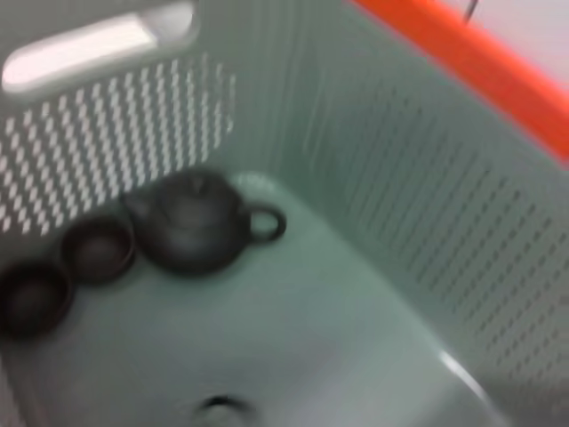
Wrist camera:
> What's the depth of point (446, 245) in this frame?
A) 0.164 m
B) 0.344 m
B) 0.344 m
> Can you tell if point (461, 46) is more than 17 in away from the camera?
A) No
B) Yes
A) No
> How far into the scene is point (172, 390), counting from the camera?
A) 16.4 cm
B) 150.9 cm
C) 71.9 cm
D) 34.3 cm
D) 34.3 cm
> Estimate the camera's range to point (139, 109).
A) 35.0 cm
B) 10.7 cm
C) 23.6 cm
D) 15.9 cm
A) 35.0 cm
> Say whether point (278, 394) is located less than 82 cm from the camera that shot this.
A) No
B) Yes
B) Yes
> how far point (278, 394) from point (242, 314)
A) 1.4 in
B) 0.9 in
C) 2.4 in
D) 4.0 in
C) 2.4 in
